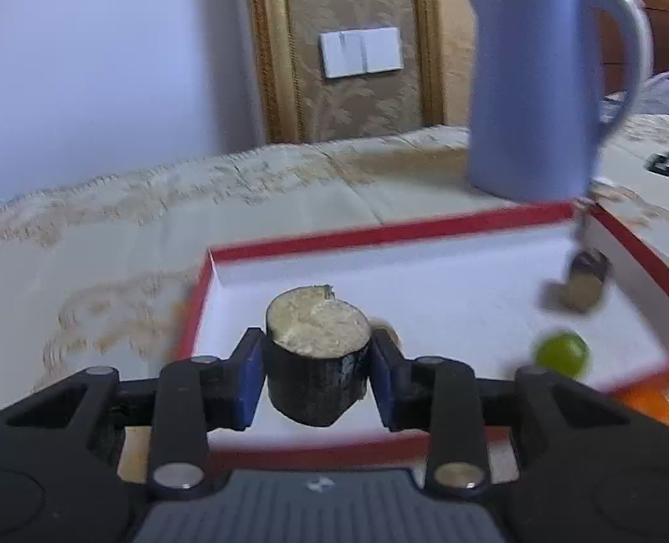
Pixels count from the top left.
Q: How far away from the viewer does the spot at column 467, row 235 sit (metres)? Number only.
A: 0.368
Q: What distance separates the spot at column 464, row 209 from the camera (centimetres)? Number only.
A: 45.4
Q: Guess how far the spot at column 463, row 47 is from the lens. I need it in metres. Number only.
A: 1.003
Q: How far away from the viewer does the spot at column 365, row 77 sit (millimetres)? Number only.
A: 908
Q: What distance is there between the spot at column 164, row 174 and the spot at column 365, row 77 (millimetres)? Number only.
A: 493
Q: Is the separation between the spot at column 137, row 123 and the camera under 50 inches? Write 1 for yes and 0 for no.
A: 1
